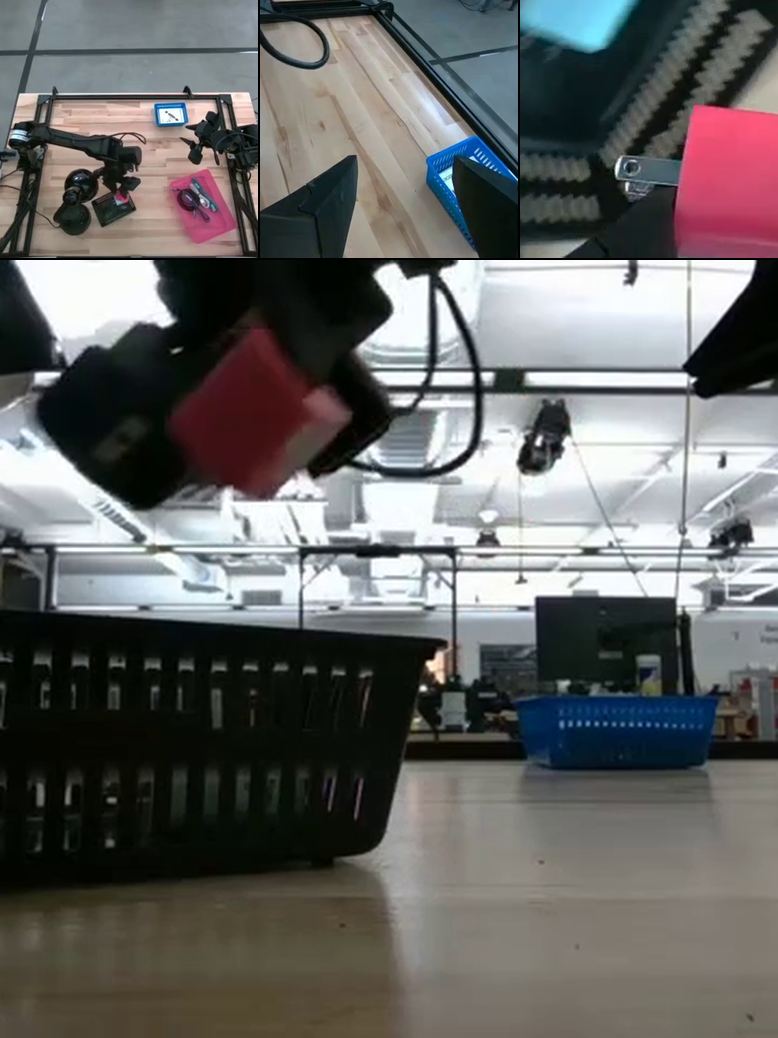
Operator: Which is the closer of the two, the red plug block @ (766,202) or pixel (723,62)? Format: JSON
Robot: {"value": "red plug block @ (766,202)"}
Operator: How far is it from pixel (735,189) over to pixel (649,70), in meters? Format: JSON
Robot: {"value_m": 0.142}
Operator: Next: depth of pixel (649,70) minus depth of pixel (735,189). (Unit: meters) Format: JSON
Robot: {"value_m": 0.134}
